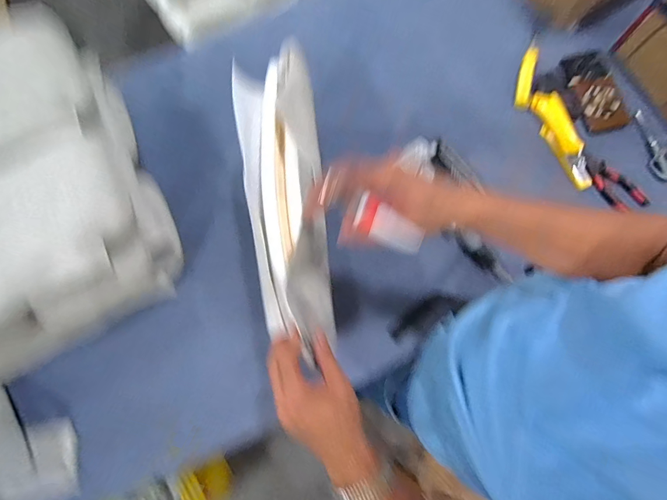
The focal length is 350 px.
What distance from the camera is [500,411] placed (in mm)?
297

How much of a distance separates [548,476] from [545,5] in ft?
2.733

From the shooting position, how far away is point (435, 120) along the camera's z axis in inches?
26.67

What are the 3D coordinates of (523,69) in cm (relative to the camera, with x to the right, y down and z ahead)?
(36.1, -34.3, 66.0)

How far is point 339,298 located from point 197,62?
59.6 centimetres

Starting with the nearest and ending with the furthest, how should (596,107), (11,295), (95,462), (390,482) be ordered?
(390,482) → (11,295) → (95,462) → (596,107)

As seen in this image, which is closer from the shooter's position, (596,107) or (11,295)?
(11,295)

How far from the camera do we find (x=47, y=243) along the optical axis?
44.6 cm

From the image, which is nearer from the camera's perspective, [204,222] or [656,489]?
[656,489]

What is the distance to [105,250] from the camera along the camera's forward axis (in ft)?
1.489

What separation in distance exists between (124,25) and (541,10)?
6.936 ft

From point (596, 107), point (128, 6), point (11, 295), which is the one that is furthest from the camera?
point (128, 6)

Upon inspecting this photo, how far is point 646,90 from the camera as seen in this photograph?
0.648 meters

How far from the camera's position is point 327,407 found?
34.0 cm

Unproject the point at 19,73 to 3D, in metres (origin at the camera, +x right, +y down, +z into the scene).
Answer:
(-0.462, -0.260, 0.512)

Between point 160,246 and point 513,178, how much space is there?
2.074 feet

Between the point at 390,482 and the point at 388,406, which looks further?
the point at 388,406

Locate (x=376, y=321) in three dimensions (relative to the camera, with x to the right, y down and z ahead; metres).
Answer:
(0.076, 0.126, 0.609)

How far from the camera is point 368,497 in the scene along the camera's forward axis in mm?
323

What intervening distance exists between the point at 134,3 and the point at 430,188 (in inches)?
90.94

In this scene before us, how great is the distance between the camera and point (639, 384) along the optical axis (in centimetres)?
19.6

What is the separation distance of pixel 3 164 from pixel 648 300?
742 millimetres

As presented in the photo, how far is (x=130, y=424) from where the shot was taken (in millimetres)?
586
